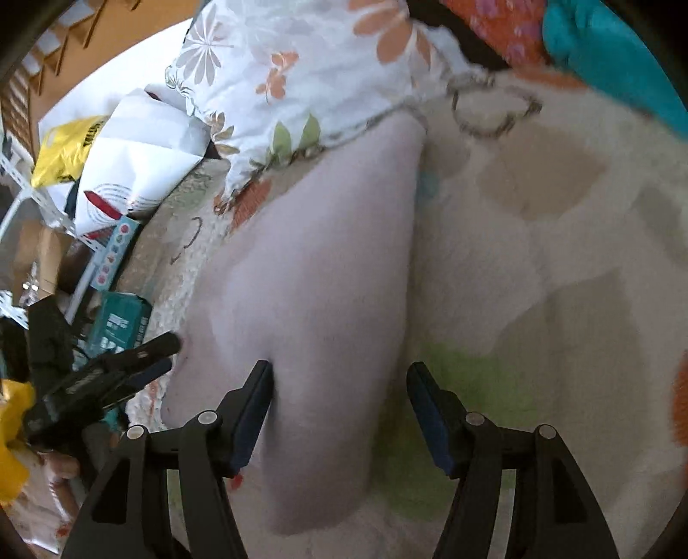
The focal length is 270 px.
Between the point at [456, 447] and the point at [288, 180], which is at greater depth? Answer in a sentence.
Comparing the point at [288, 180] and the point at [456, 447], the more distant object is the point at [288, 180].
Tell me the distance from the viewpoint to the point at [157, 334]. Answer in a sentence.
The point at [157, 334] appears at a camera distance of 353 millimetres.
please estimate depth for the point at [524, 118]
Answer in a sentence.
The point at [524, 118] is at a depth of 153 millimetres.
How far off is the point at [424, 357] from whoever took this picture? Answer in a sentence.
Seen from the camera, the point at [424, 357] lies at a depth of 131 millimetres.
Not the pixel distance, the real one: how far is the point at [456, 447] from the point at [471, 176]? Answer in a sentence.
A straight line from the point at [456, 447] to the point at [471, 176] would be 177 millimetres long.
